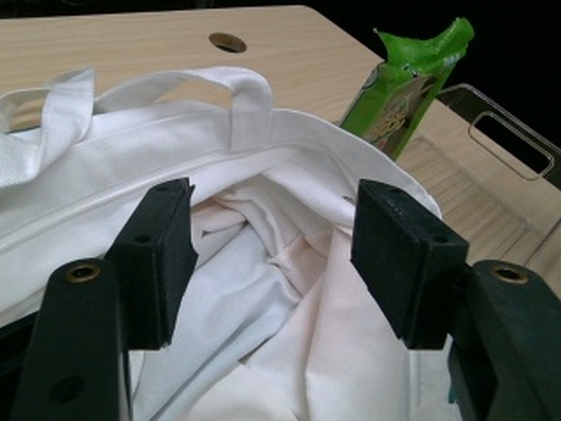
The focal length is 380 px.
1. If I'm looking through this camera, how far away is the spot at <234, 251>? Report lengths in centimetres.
25.8
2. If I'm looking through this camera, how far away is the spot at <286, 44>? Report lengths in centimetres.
52.9
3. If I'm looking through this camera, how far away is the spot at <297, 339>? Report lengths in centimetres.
22.7
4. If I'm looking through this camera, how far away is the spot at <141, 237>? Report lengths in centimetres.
7.8
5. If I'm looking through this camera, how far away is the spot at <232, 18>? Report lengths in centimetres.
52.6
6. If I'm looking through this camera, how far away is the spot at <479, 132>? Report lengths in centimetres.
44.0
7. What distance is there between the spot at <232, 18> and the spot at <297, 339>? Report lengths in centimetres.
46.3
